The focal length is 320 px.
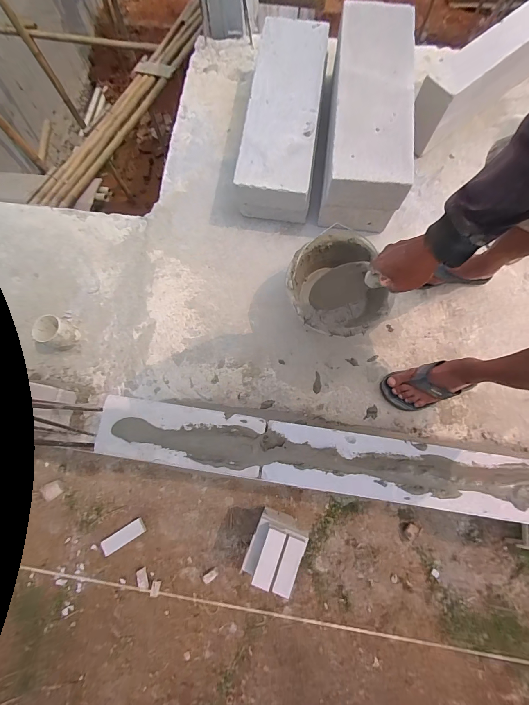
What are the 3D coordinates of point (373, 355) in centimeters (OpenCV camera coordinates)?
(29.7, 0.8, 87.4)

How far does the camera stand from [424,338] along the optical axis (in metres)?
0.886

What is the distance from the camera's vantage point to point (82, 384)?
0.876 metres

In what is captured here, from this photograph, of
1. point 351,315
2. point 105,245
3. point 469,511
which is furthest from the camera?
point 105,245

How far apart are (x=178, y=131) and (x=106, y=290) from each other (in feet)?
1.898

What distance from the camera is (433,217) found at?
957 millimetres

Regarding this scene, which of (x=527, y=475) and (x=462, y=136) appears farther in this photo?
(x=462, y=136)

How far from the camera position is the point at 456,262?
416 mm

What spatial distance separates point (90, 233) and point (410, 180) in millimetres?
921

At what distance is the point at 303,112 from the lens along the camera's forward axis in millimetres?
871

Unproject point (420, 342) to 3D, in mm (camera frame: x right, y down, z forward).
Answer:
(431, -27, 885)

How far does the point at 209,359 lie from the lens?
0.868 meters

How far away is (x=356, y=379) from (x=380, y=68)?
2.658 feet

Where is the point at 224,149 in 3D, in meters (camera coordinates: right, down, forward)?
(-0.127, -0.645, 1.014)

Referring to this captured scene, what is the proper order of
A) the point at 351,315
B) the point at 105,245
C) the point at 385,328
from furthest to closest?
the point at 105,245, the point at 385,328, the point at 351,315

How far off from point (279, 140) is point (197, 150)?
32.5cm

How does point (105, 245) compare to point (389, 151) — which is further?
point (105, 245)

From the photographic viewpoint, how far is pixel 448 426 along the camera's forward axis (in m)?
0.825

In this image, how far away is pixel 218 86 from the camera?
1.090 meters

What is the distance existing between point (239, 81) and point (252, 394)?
1049 millimetres

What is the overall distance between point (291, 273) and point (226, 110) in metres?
0.705

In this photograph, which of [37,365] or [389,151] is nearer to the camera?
[389,151]

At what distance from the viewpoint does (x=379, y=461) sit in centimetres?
52.8
